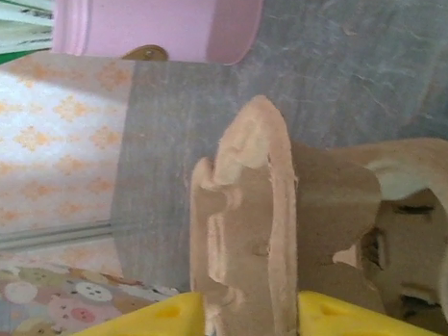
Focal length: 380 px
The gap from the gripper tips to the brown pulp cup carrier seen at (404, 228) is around 0.12 m.
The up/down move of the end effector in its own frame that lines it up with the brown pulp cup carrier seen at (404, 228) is 0.03 m down.
